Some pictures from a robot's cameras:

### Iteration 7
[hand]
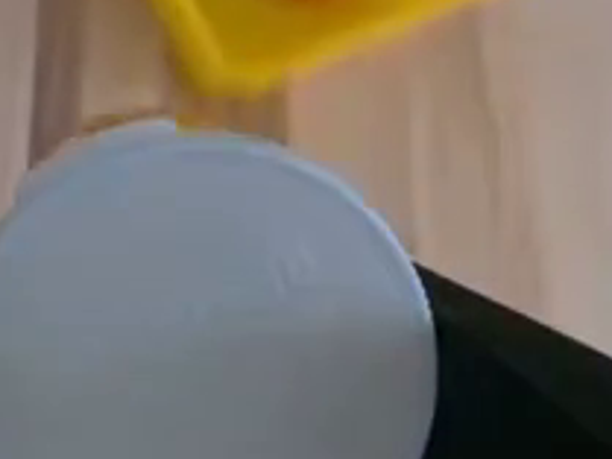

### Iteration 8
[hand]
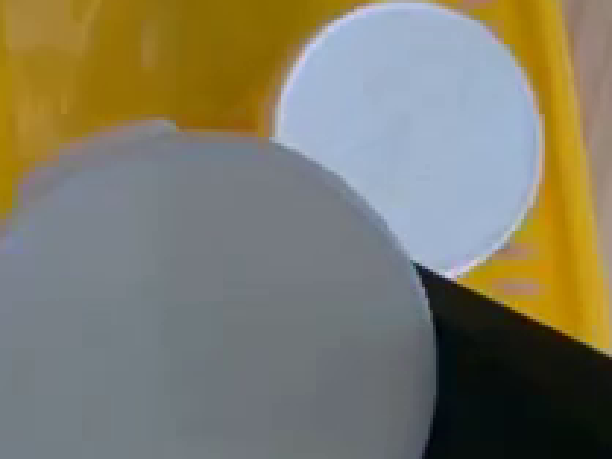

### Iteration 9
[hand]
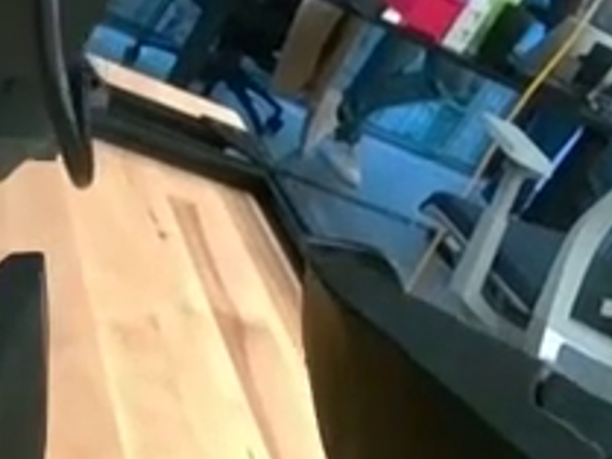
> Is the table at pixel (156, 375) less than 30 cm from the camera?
No.
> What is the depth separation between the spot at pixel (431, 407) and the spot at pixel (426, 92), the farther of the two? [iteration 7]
25 cm.
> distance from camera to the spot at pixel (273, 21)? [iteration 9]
346 cm.
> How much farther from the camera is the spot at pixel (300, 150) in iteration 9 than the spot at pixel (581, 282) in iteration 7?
335 cm.
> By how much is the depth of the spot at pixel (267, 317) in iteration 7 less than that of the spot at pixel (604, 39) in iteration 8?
17 cm.
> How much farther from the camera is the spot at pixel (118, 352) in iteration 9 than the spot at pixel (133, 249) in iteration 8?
42 cm.
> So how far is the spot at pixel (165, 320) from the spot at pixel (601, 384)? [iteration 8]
3 cm.
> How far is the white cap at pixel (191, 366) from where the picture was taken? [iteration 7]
8 cm.
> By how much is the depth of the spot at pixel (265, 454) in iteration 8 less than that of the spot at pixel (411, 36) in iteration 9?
252 cm.
